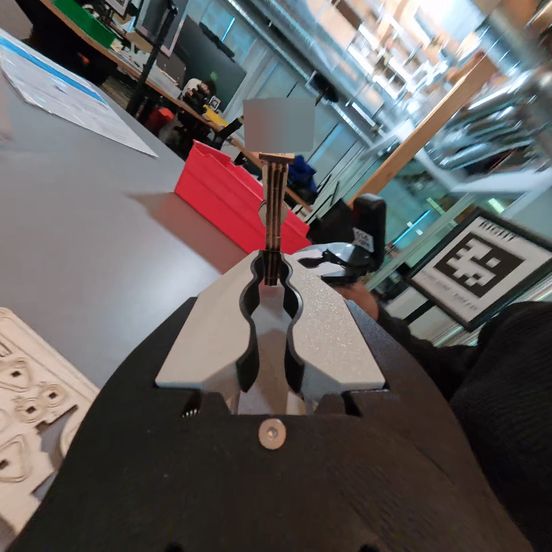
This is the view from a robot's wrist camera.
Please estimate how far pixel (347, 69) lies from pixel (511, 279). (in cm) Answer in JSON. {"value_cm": 525.7}
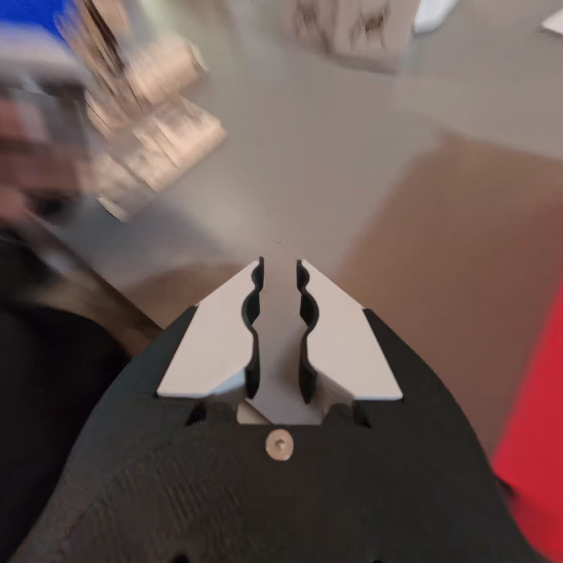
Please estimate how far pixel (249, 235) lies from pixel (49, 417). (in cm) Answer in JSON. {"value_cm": 20.8}
